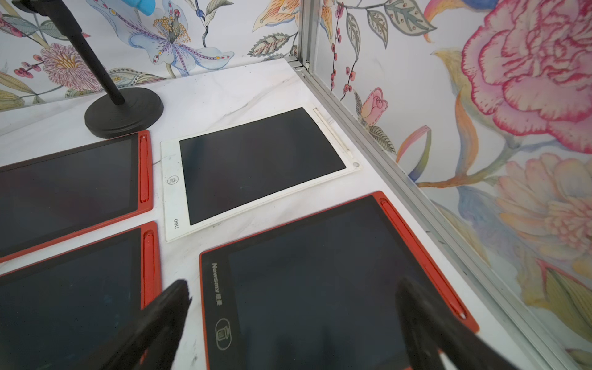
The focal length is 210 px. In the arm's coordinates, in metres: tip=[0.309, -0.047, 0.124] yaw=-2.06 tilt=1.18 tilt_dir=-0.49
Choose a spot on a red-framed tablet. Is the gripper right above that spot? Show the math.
Red-framed tablet: pixel (320, 249)
Going straight down, the gripper lands at: (290, 330)
Error right in the image: about 0.031 m
Error up in the image: about 0.067 m
Image right, in the arm's axes = (cos(yaw), sin(yaw)) = (cos(-2.06), sin(-2.06)) = (-0.470, -0.883)
Image up, in the arm's axes = (-sin(yaw), cos(yaw)) = (0.883, -0.470)
Move = error right * image right + error up * image up = 0.031 * (-0.470, -0.883) + 0.067 * (0.883, -0.470) = (0.045, -0.059) m
New position = tip + move = (0.309, -0.047) + (0.045, -0.059) = (0.354, -0.106) m
Length of the move = sqrt(0.045^2 + (-0.059)^2) = 0.074 m
Lined up (within 0.02 m)? 0.074 >= 0.02, so no
